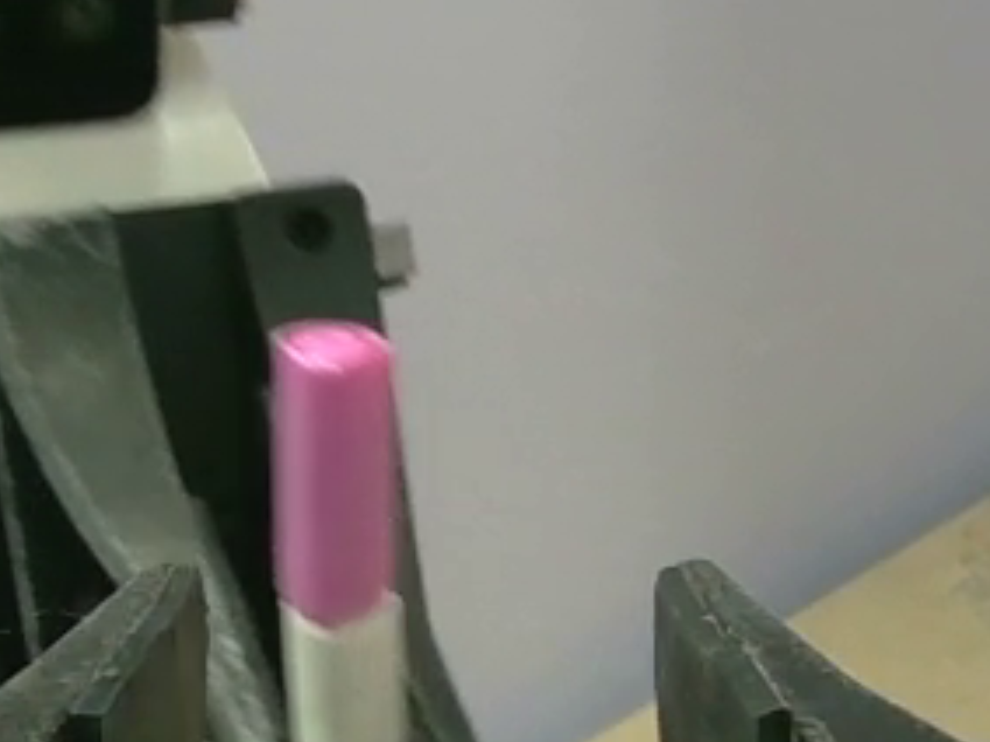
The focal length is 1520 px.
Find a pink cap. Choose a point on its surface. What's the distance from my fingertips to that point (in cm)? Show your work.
Where the fingertips would meet: pixel (428, 591), depth ≈ 15.0 cm
Pink cap: pixel (327, 355), depth ≈ 15.6 cm
Ahead = object depth - fingertip depth = 15.6 - 15.0 = 0.6 cm
Right of the fingertips ≈ -1.1 cm
Down from the fingertips ≈ -2.4 cm
Distance = √(ahead² + right² + down²) = √(0.6² + (-1.1)² + (-2.4)²) = 2.7 cm
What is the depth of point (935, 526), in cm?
84.7
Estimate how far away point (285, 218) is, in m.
0.23
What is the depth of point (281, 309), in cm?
22.8
